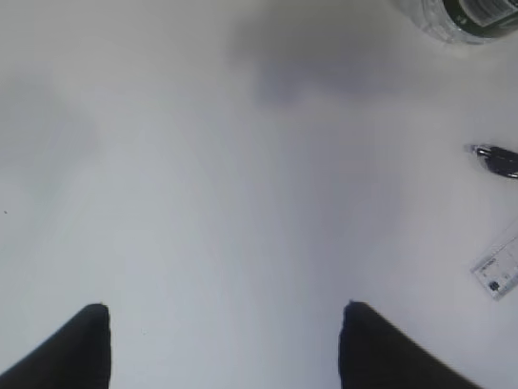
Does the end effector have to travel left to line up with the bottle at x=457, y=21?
No

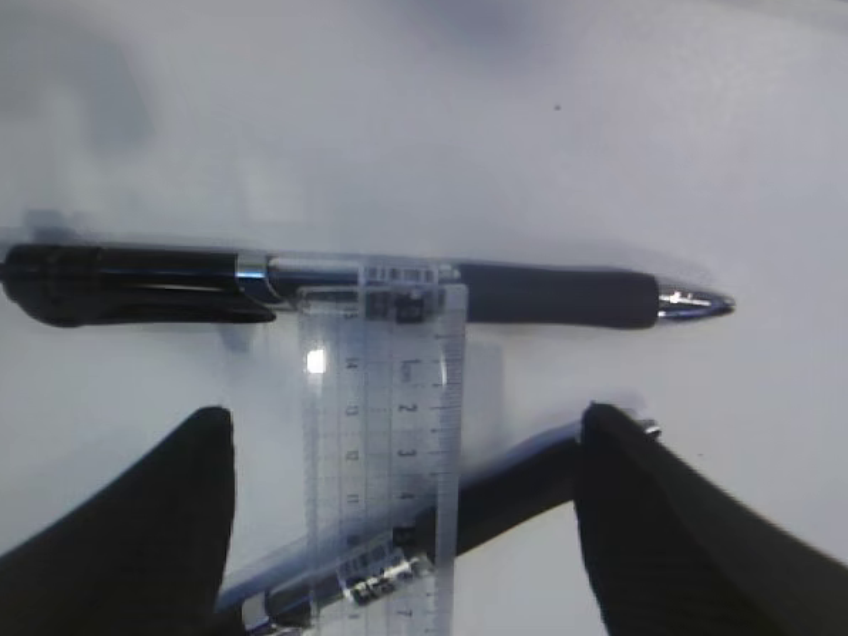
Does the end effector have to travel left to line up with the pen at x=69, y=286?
Yes

